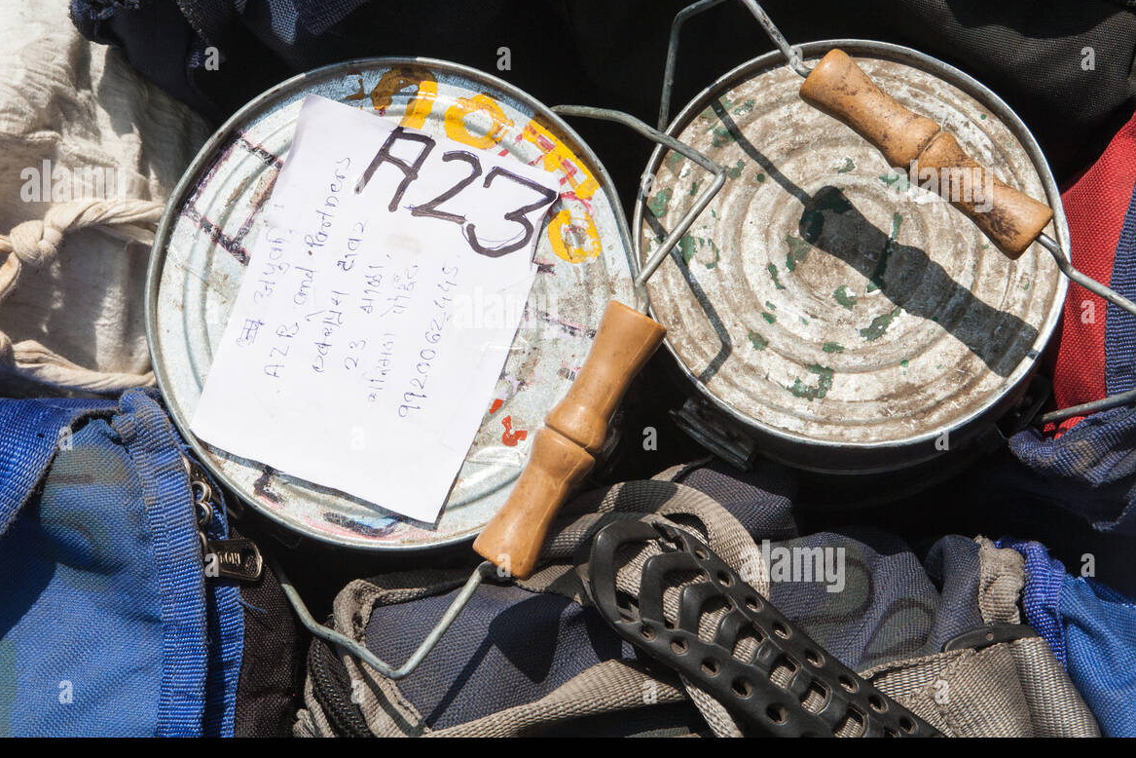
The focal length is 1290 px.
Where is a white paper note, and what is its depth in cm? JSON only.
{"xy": [374, 310], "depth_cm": 49.0}
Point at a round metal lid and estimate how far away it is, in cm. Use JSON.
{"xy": [533, 351], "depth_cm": 48.9}
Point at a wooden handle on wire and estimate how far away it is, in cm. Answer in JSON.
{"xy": [568, 440], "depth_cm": 42.8}
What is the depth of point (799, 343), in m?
0.47
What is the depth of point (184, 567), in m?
0.46
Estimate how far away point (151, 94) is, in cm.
53.3
